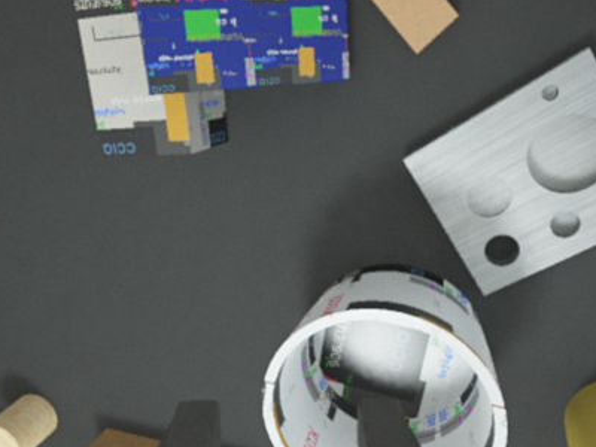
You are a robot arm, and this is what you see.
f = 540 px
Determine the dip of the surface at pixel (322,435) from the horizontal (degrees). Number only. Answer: 86
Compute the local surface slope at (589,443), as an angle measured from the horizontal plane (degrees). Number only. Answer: 89
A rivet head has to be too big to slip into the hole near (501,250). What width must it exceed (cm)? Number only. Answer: 1.9
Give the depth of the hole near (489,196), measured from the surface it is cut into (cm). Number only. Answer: 0.3
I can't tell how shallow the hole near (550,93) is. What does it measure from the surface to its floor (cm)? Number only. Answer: 0.6
